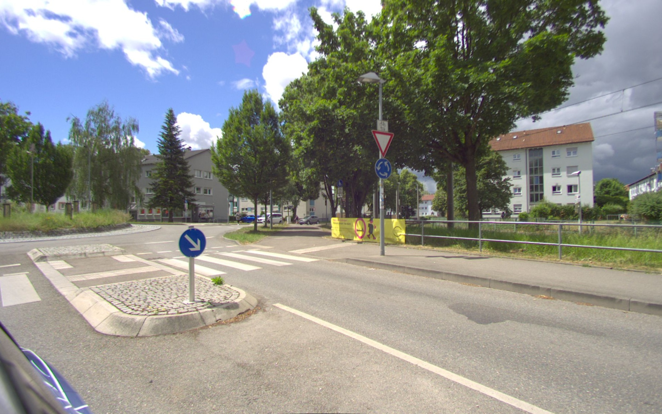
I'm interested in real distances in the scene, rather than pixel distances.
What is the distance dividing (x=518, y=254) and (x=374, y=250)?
4.04m

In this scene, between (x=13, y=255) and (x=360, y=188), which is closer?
(x=13, y=255)

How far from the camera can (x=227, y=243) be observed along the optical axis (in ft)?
53.4

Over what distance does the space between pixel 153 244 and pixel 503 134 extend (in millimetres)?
17646

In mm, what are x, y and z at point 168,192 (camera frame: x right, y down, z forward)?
(-22142, -1826, 48262)

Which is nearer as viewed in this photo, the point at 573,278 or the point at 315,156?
the point at 573,278

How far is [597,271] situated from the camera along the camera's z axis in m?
6.98

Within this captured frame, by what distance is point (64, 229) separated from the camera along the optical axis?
67.4 ft

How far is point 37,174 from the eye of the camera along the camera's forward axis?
116ft

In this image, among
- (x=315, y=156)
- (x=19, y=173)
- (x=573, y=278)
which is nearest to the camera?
(x=573, y=278)

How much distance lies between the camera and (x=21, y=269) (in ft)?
30.0

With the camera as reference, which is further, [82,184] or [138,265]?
[82,184]

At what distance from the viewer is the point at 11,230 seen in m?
19.0

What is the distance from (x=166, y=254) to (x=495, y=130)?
571 inches

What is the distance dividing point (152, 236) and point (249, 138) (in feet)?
27.0

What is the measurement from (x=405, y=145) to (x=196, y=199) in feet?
165

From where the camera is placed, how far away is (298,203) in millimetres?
63974

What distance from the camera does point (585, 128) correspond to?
176ft

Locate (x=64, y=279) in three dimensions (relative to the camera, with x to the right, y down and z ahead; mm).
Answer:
(-5671, 1546, 7475)

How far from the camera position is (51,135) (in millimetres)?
36962

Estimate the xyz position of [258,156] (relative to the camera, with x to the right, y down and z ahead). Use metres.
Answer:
(-4.76, -3.41, 24.41)

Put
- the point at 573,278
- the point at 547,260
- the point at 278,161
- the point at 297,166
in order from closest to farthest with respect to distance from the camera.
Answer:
1. the point at 573,278
2. the point at 547,260
3. the point at 278,161
4. the point at 297,166

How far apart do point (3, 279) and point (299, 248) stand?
320 inches
